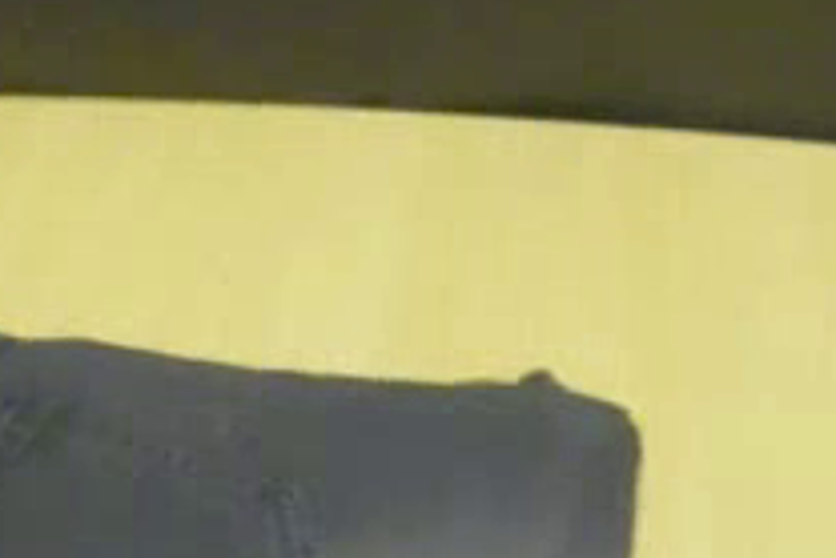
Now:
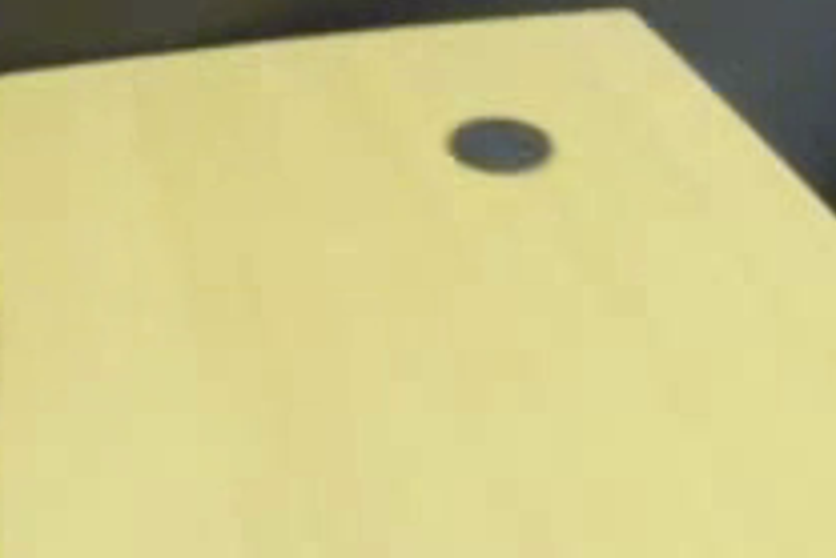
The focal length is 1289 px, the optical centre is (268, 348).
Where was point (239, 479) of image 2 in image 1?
out of view
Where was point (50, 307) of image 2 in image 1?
[721, 484]
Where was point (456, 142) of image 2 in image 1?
out of view
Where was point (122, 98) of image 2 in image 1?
[813, 197]
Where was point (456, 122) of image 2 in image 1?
out of view
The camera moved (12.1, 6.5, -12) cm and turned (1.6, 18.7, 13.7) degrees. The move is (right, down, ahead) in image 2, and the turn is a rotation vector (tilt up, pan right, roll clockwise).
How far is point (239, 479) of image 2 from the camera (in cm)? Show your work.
In image 1: out of view, so can't triangulate
Depth by eye ≈ 48.5 cm
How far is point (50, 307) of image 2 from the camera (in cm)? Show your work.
In image 1: (721, 484)
Lens distortion: too large to triangulate
Depth by eye ≈ 57.6 cm
